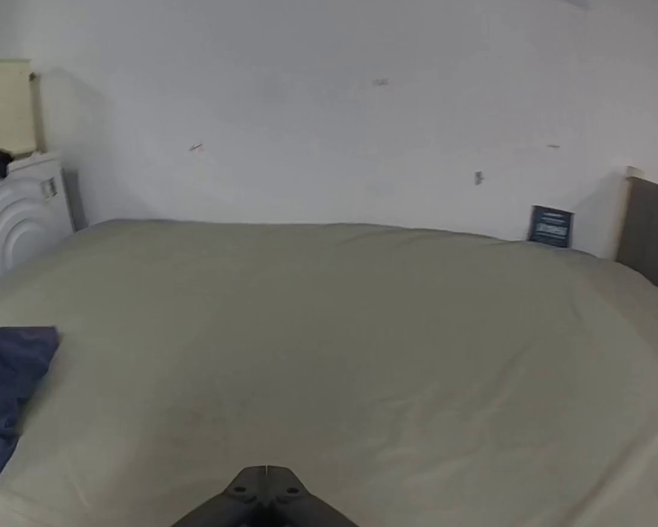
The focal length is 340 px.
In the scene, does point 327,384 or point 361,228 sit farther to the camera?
point 361,228

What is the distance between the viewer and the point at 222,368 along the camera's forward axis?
407 mm

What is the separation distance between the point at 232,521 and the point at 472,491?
0.292 meters

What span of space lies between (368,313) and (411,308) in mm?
81

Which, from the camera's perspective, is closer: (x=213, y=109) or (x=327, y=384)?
(x=327, y=384)

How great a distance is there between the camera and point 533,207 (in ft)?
3.571

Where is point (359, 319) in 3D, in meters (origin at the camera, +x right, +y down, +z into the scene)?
(0.049, 0.087, 0.536)

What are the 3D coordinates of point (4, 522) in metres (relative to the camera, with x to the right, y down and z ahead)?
(-0.302, 0.236, 0.149)

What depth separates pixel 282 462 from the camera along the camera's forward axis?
0.281 meters

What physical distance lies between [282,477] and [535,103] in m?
1.294

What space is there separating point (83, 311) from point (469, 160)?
1.161 meters

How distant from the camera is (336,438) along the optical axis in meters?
0.313

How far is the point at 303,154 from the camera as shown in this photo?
3.699ft

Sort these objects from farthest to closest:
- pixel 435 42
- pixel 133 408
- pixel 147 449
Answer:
pixel 435 42
pixel 133 408
pixel 147 449

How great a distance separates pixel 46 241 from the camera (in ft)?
3.364

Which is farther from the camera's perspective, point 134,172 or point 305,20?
point 134,172

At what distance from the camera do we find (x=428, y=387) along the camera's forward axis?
1.285ft

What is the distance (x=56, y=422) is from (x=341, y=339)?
1.310ft

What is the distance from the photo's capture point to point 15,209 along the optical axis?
86.3cm

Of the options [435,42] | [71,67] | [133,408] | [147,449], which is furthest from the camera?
[71,67]

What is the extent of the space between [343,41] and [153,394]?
1.120 m

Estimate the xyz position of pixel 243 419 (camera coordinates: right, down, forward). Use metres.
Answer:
(-0.089, 0.166, 0.329)

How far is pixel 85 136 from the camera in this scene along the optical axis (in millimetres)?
1161
